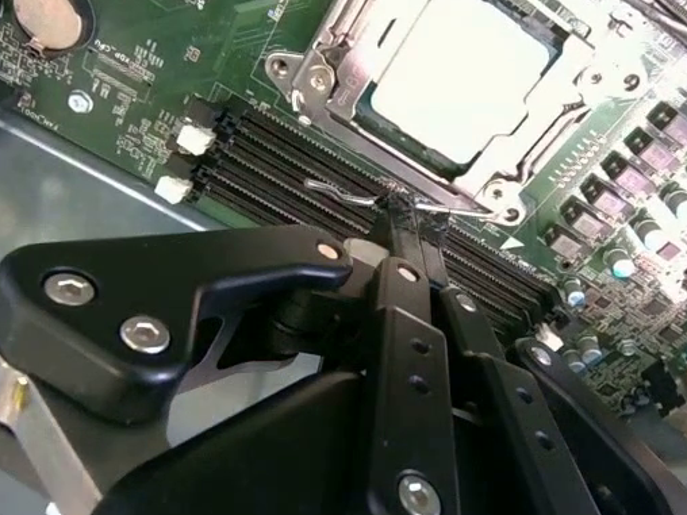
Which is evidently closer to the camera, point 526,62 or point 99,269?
point 99,269

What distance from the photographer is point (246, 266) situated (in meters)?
0.096

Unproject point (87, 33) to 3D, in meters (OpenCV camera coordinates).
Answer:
(-0.079, -0.069, 0.168)

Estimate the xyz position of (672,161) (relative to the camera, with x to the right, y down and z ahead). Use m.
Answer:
(0.109, -0.032, 0.174)

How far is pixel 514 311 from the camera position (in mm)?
211

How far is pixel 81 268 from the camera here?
7.9 centimetres

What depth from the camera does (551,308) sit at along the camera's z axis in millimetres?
202

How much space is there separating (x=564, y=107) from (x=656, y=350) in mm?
120

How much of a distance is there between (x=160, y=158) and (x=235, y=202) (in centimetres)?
3.0

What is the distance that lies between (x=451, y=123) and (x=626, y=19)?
0.058 meters

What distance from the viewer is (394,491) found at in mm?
61

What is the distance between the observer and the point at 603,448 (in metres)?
0.095

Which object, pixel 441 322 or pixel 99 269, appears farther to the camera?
pixel 441 322

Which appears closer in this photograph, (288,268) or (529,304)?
(288,268)

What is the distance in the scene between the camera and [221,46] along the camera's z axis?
0.170 m

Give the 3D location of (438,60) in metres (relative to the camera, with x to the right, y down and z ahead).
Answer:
(0.028, -0.058, 0.158)

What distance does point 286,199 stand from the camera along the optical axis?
19.3 cm

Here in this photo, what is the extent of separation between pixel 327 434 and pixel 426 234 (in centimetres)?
8.8

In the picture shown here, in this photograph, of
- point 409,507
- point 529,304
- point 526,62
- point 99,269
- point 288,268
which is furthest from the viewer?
point 529,304

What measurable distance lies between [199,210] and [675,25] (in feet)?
0.540

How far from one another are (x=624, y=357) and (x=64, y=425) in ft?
0.727

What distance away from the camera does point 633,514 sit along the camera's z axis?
86 mm

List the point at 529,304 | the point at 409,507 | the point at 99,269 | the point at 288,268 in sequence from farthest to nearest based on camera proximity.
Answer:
the point at 529,304 > the point at 288,268 > the point at 99,269 > the point at 409,507
